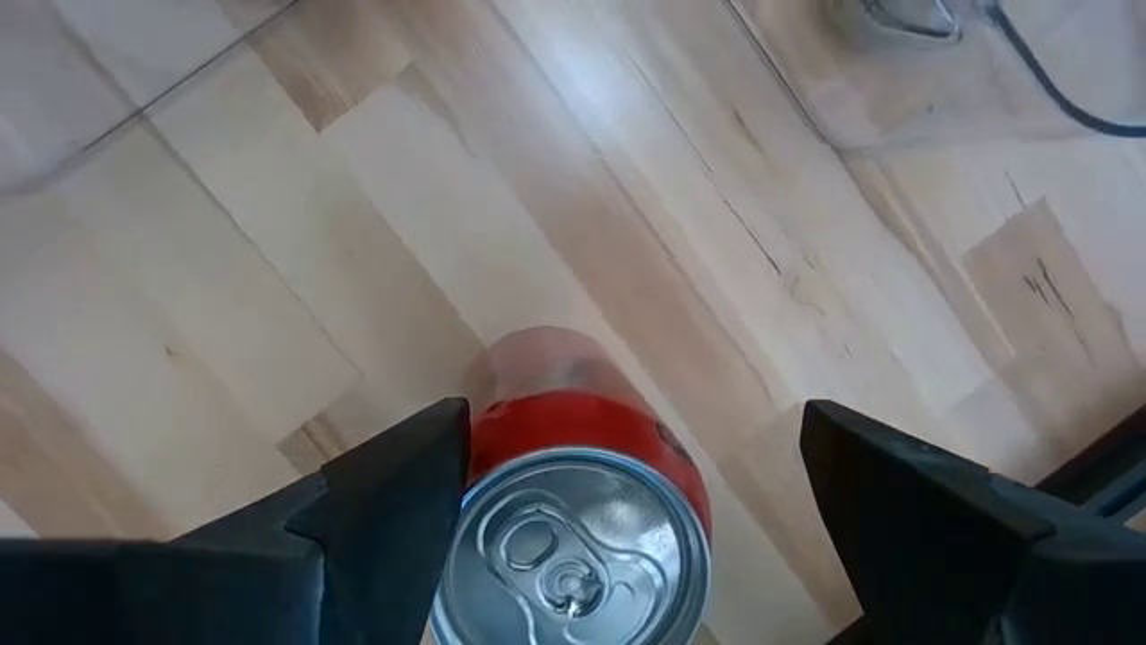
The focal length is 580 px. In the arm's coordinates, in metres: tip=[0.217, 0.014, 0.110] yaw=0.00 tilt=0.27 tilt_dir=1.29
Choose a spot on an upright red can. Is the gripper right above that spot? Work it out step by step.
Upright red can: at (577, 520)
Where the gripper would land: (637, 423)
Error right in the picture ≈ -0.012 m
Error up in the picture ≈ -0.016 m
Picture right, in the arm's axes = (cos(yaw), sin(yaw)) = (cos(0.00), sin(0.00)) = (1.000, 0.000)
Picture up, in the arm's axes = (-sin(yaw), cos(yaw)) = (0.000, 1.000)
Move = error right · picture right + error up · picture up = -0.012 · (1.000, 0.000) + (-0.016) · (0.000, 1.000) = (-0.012, -0.016) m
Goal = tip + move = (0.217, 0.014) + (-0.012, -0.016) = (0.205, -0.002) m
Distance to move = √((-0.012)² + (-0.016)²) = 0.02000 m
Lined up (within 0.02 m)? 0.02000 ≥ 0.02, so no
